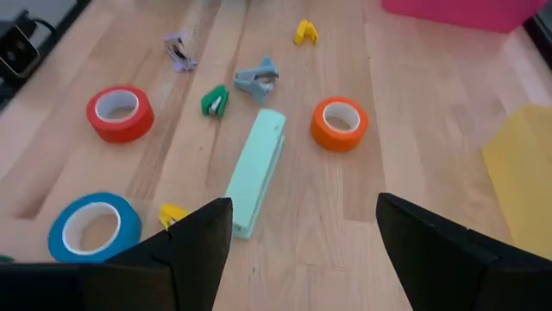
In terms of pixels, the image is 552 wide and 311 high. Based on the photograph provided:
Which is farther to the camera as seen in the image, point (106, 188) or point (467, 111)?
point (467, 111)

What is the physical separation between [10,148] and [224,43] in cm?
27.2

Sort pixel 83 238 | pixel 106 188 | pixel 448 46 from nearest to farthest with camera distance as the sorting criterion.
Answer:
pixel 83 238 < pixel 106 188 < pixel 448 46

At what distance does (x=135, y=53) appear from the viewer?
36.6 cm

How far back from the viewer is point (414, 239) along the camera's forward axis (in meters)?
0.081

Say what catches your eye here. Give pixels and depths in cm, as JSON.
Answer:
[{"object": "mint stapler", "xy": [258, 168], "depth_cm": 24.2}, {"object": "grey-blue stapler remover", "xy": [257, 78], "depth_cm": 34.3}]

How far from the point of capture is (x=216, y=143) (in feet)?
1.002

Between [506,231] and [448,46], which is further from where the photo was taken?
[448,46]

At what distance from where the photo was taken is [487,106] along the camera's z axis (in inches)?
15.10

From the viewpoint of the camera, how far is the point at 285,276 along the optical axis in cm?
24.1

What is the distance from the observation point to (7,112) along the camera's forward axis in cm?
29.8

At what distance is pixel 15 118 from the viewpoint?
295 mm

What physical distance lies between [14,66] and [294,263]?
1.199ft

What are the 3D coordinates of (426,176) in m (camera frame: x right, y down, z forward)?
(0.168, 0.022, 0.312)

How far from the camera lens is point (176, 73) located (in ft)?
1.162

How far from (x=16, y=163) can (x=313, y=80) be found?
0.338 metres

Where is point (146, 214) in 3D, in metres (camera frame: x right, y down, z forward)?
(-0.121, 0.053, 0.257)

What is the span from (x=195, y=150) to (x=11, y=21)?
0.246m
